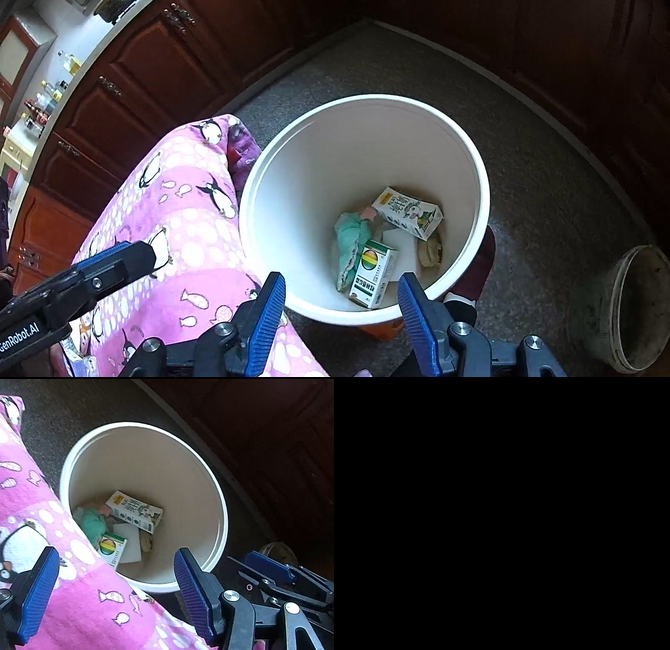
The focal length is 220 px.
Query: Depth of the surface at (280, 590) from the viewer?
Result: 0.145 meters.
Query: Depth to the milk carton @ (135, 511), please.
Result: 0.479 meters.
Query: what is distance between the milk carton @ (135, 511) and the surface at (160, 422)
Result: 0.721 meters.
